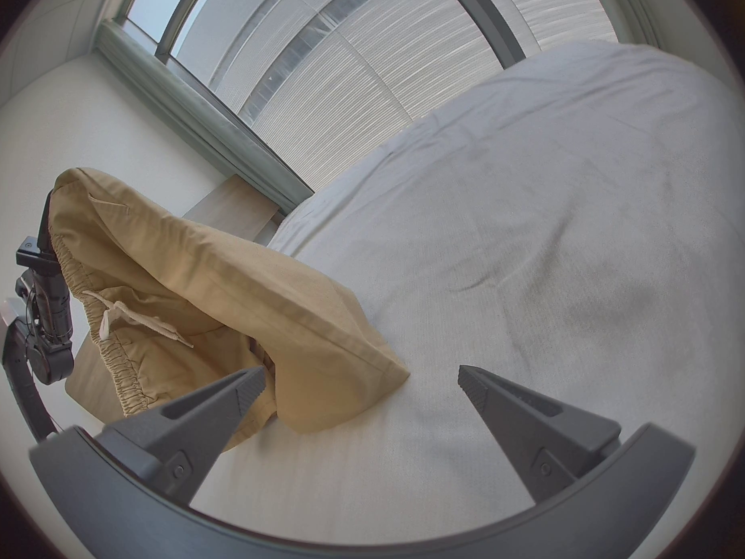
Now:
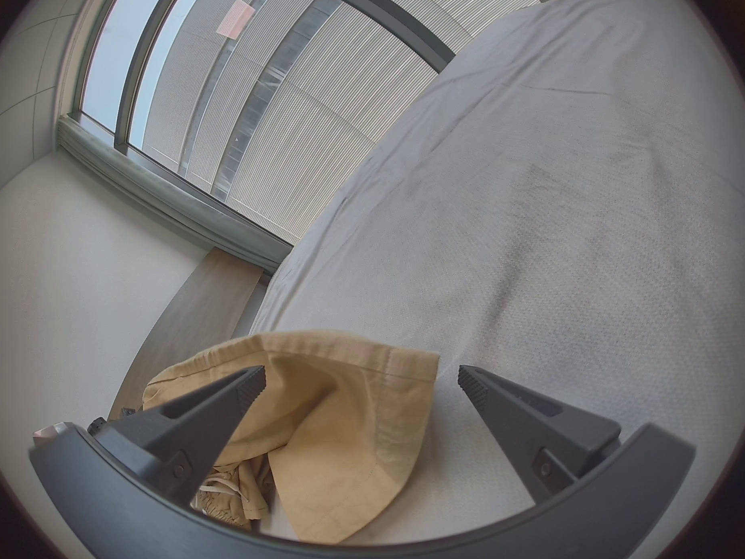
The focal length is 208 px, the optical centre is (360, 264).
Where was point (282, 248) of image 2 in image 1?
[303, 190]
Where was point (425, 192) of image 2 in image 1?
[492, 158]
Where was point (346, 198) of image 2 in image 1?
[392, 153]
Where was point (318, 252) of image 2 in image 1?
[355, 194]
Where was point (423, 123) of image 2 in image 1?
[487, 106]
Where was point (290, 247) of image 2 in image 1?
[312, 191]
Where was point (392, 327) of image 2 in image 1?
[459, 246]
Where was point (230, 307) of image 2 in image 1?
[240, 235]
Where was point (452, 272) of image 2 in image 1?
[518, 212]
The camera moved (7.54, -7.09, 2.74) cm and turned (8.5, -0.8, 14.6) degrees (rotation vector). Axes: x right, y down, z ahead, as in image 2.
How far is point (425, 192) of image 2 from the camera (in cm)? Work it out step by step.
Match in image 1: (492, 158)
Lens distortion: too large to triangulate
Depth ≈ 25.3 cm
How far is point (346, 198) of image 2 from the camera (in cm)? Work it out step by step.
Match in image 1: (392, 153)
Lens distortion: too large to triangulate
Depth ≈ 65.6 cm
